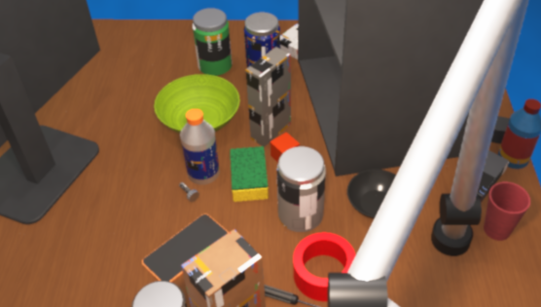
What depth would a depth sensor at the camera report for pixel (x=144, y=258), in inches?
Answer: Estimated at 43.5 inches.
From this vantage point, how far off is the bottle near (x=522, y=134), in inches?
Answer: Its depth is about 45.7 inches.
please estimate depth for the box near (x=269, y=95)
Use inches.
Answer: Its depth is about 47.5 inches.
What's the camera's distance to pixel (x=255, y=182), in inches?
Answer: It's 46.2 inches away.
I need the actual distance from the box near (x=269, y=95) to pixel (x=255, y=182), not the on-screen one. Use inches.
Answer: Somewhere around 6.7 inches.
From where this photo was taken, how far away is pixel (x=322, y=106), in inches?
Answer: That's 53.3 inches.
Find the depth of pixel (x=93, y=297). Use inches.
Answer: Looks like 42.0 inches.
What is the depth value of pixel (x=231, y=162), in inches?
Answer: That's 47.7 inches.
